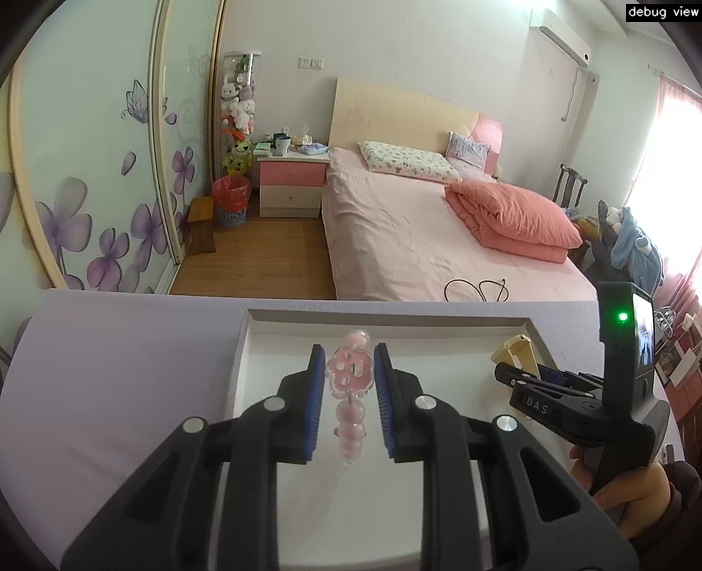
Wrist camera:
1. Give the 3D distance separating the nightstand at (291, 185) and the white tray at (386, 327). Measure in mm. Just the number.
1644
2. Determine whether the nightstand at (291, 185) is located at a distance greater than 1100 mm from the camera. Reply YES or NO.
YES.
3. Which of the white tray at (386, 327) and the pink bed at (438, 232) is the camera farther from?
pink bed
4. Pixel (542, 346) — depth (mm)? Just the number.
256
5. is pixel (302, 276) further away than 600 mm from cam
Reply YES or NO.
YES.
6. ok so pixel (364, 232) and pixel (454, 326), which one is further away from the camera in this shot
pixel (364, 232)
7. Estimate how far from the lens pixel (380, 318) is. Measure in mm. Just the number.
255
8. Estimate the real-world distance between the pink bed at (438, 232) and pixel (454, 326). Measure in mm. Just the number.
944
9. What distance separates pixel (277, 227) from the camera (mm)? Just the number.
1727
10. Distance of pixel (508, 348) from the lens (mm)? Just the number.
232
